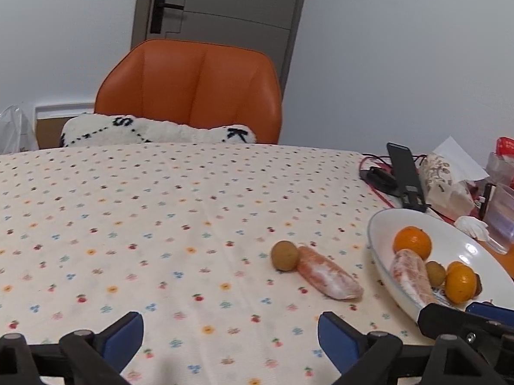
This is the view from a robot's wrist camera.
To place the plate at (452, 245) at the peeled segment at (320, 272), the robot would have to move it horizontally to the left in the image.
With respect to the brown fruit at (284, 253), the plate at (452, 245) is positioned to the right in the frame.
